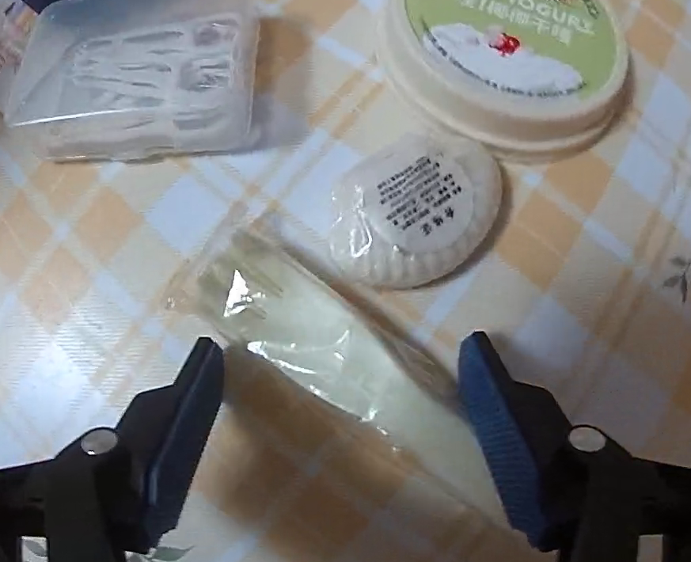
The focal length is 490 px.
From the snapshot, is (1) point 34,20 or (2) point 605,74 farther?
(1) point 34,20

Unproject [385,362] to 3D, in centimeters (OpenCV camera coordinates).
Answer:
(1.0, 2.0, 11.7)

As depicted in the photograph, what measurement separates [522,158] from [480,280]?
4.0 centimetres

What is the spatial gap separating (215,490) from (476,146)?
0.119m

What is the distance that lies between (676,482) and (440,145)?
0.101 m

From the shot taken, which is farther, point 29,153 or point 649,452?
point 29,153

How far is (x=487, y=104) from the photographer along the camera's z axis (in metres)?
0.124

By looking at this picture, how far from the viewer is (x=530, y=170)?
0.139 m

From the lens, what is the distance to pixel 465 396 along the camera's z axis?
116mm

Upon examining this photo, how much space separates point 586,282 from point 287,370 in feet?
0.291

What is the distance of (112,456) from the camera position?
0.072 m

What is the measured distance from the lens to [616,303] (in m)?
0.131

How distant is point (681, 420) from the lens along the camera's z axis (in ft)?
0.405

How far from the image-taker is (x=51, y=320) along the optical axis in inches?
5.21

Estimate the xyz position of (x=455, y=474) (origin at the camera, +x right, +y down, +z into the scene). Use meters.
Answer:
(0.029, 0.052, 0.120)

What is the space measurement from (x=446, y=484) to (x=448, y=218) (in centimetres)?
7.1

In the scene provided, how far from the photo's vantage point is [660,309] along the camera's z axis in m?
0.130

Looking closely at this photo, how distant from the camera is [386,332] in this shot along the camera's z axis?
0.128 m

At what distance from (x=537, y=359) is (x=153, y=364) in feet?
0.352

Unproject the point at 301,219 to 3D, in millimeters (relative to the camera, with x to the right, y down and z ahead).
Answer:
(-13, -17, 137)
